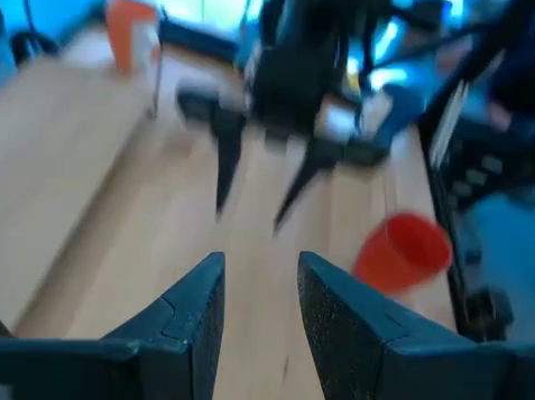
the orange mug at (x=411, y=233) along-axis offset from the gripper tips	12.7 in.
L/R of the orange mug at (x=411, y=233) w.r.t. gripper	Right.
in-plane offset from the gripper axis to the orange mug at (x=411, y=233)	Right: 8.8 in; down: 5.5 in.
